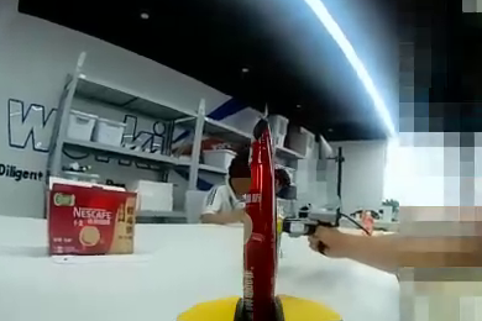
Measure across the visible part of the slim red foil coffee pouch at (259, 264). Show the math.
Real size ~ 1.2 cm
Endpoints: (245, 264), (276, 265)
Size in pixels = sqrt((276 - 245)**2 + (265 - 264)**2) = 31 px
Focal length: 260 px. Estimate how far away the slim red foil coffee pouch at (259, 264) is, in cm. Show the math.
Distance from the camera = focal length * real size / size in pixels = 260 * 1.2 / 31 = 10.1 cm
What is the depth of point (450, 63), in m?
2.477
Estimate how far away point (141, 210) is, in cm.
230.7
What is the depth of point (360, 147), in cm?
509.2
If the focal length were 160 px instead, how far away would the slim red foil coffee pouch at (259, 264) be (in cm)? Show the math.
Distance from the camera = focal length * real size / size in pixels = 160 * 1.2 / 31 = 6.2 cm
